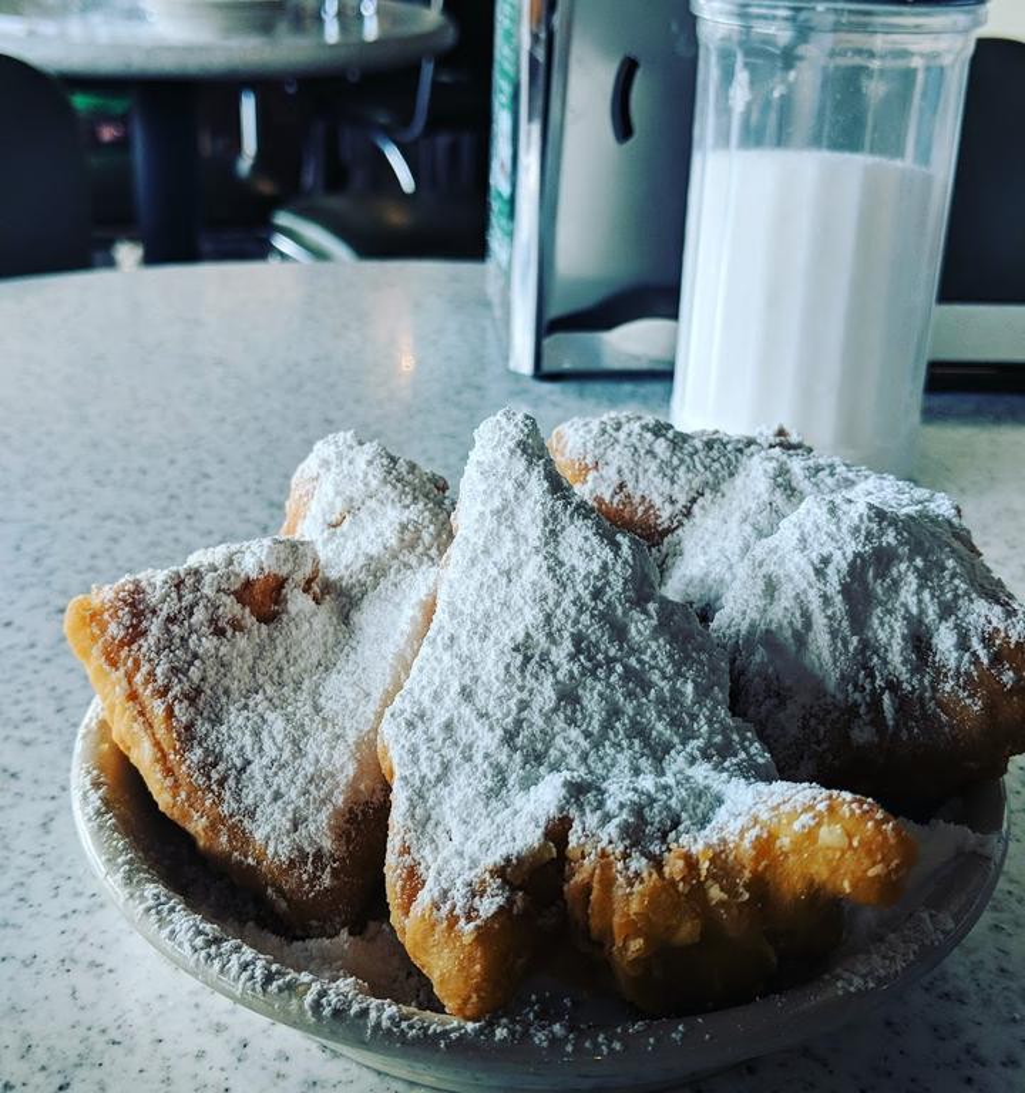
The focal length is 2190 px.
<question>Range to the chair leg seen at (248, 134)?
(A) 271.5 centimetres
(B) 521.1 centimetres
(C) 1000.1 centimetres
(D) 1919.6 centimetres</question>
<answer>A</answer>
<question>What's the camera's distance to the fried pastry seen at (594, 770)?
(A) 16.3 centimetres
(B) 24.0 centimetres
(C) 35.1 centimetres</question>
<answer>C</answer>
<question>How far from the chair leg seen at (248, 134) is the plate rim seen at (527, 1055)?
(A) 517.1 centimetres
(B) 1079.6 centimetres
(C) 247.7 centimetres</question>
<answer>C</answer>
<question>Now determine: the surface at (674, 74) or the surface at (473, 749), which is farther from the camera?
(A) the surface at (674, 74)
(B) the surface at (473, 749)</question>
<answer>A</answer>
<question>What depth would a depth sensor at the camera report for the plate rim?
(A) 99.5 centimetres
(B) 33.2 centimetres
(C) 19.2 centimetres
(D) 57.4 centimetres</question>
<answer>B</answer>
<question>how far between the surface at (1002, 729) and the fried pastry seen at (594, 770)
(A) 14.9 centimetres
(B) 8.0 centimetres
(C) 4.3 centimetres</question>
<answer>B</answer>
